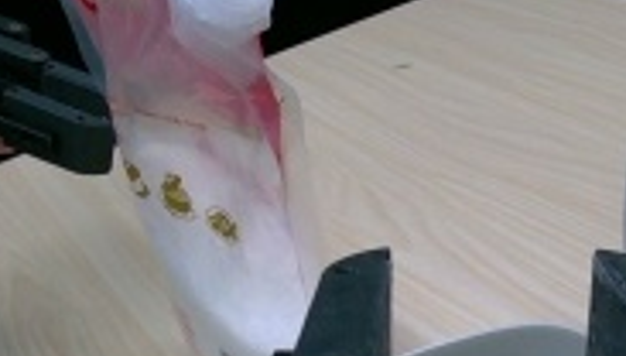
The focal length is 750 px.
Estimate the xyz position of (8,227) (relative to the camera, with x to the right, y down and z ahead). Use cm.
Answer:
(-18.5, 3.3, 49.2)

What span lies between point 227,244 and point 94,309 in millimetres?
195

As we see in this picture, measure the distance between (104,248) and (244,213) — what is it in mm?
244

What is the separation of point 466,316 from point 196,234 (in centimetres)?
15.4

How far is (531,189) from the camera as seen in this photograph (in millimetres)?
414

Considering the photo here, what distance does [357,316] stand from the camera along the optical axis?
82 mm

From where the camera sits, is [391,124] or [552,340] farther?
[391,124]

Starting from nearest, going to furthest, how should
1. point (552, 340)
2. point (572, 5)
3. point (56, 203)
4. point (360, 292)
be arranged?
point (360, 292) → point (552, 340) → point (56, 203) → point (572, 5)

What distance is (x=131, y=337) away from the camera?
0.376 meters

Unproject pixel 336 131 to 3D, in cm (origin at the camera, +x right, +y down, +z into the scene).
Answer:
(1.8, -3.1, 51.8)

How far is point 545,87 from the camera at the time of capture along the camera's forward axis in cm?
51.8

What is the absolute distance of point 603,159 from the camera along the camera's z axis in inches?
16.74

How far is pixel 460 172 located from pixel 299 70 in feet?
0.719

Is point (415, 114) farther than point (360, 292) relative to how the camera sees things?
Yes

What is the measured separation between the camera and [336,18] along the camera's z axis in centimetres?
153.8

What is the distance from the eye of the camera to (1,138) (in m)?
0.304

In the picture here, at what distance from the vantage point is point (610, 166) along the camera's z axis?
419 mm

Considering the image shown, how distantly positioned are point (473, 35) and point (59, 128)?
408mm

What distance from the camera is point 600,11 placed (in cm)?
61.7

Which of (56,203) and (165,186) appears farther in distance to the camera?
(56,203)

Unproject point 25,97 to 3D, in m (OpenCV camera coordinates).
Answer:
(-0.104, -0.028, 0.299)

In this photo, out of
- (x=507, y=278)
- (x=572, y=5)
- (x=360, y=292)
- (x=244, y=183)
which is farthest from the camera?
(x=572, y=5)

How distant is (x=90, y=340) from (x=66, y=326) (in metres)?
0.020
